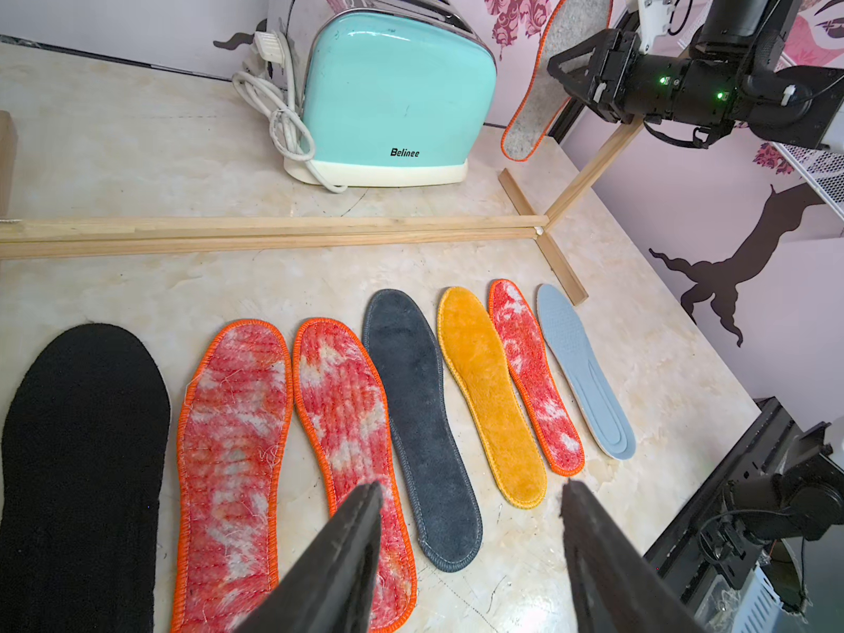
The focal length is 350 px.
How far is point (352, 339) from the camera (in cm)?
35.0
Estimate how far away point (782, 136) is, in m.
0.329
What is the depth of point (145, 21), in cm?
43.0
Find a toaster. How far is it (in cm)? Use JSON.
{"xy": [393, 64], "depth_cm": 37.2}
